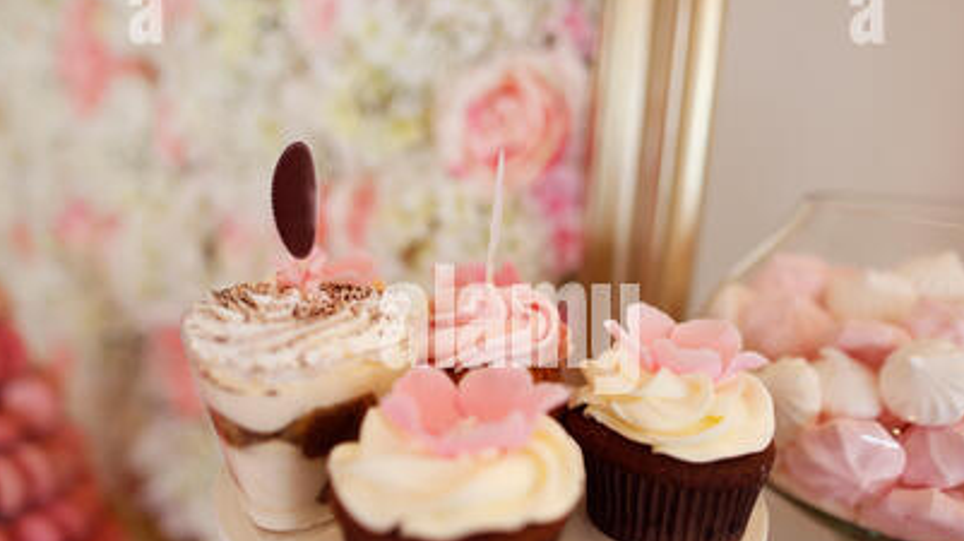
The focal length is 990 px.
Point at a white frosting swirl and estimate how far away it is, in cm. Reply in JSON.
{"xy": [455, 484], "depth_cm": 25.6}
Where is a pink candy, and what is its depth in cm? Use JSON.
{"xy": [931, 520], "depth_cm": 31.9}
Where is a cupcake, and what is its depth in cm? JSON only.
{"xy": [455, 501], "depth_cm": 25.2}
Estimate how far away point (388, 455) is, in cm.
26.1
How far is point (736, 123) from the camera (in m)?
0.44
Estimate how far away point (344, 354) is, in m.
0.30
